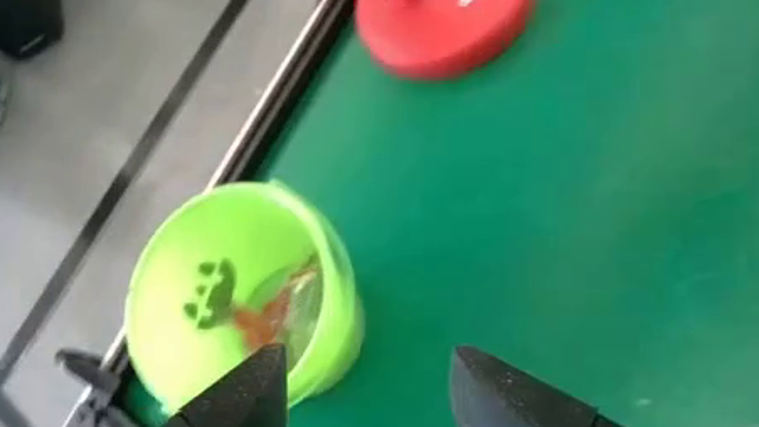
> The gripper must shift which way to line up with the lime-green plastic cup at (244, 308), left or right?
Left, that's it.
> tcp to the lime-green plastic cup at (244, 308) along the approach axis, how far
Roughly 30.5 centimetres ahead of the tips.
